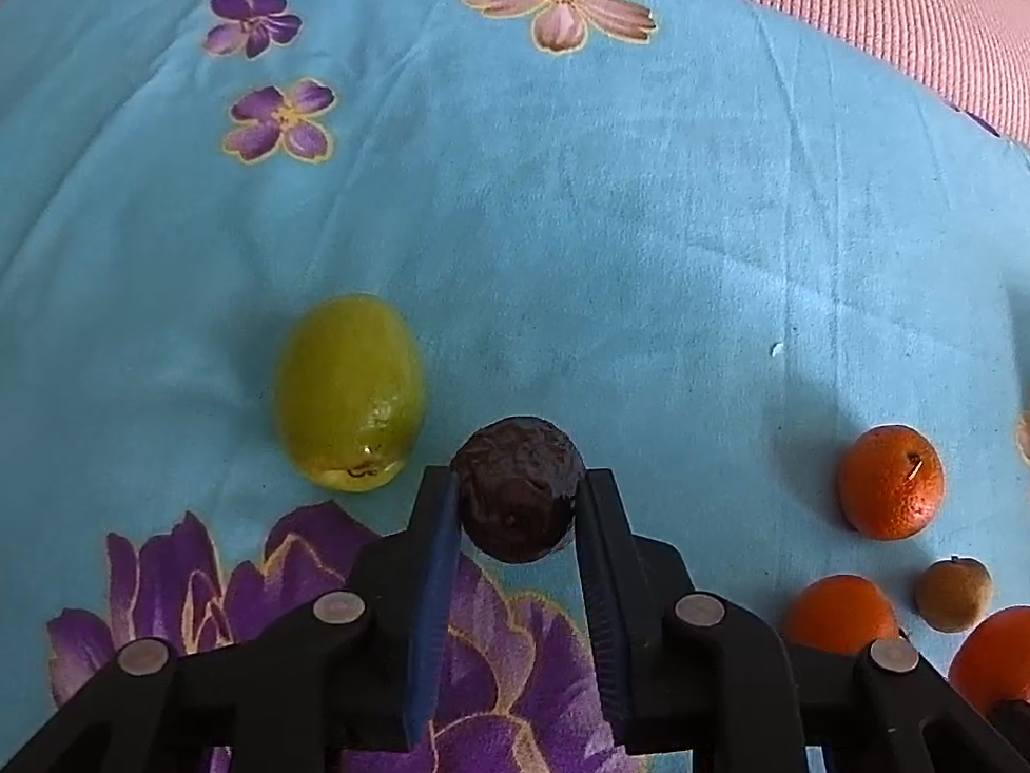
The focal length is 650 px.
Which way should a wrist camera swing, right or left, to re-center its view from the dark wrinkled fruit located at 517,487 to the yellow-green fruit located at 346,390?
left
Seen from the camera, does reaching the dark wrinkled fruit located at 517,487 from its left put the hand between the yellow-green fruit located at 346,390 and the dark wrinkled fruit located at 517,487?
yes
